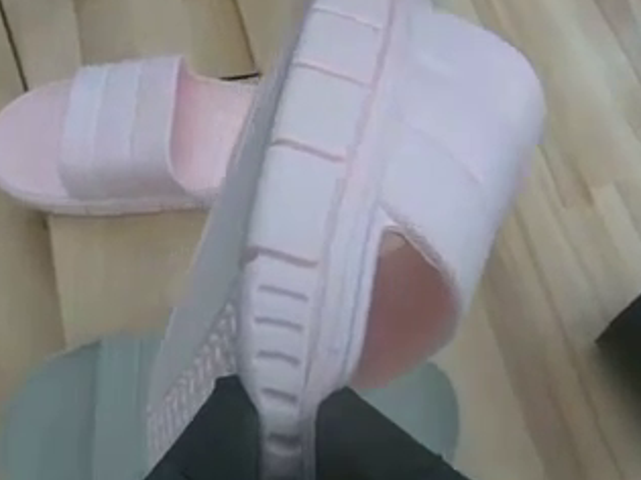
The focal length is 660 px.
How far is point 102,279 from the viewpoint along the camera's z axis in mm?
407

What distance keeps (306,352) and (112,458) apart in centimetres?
24.7

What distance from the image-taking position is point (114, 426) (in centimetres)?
31.8

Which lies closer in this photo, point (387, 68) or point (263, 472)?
point (263, 472)

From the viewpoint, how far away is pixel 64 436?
12.92 inches

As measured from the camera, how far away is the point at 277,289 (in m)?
0.106

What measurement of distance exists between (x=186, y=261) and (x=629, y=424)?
1.063 feet

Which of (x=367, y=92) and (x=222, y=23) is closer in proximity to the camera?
(x=367, y=92)

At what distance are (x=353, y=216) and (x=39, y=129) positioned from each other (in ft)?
1.150

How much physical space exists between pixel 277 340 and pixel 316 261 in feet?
0.046

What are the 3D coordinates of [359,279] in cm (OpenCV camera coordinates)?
(0.6, 0.6, 10.6)

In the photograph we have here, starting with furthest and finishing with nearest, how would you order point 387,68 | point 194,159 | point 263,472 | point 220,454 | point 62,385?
point 194,159, point 62,385, point 387,68, point 263,472, point 220,454

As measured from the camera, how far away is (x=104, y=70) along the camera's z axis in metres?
0.414

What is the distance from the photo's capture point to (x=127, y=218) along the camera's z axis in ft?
1.407

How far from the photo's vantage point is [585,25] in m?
0.636

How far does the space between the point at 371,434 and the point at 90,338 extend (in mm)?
341

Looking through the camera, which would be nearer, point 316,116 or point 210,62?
point 316,116

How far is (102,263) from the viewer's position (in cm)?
41.2

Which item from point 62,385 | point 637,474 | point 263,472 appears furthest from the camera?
point 637,474

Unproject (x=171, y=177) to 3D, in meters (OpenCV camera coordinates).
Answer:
(-0.089, -0.037, 0.390)

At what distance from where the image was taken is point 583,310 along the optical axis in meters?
0.512

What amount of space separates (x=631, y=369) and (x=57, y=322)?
14.84 inches

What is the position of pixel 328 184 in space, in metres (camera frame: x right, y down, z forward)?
(0.001, -0.009, 0.111)
